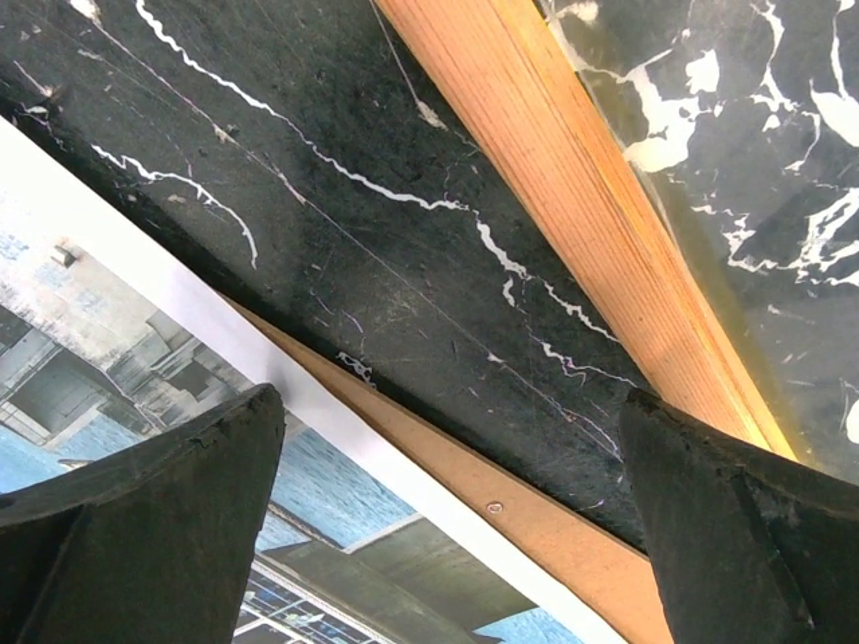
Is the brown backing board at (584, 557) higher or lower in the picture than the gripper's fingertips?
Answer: Lower.
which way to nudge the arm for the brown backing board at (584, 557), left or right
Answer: Right.
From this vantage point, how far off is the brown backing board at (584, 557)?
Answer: Around 195mm.
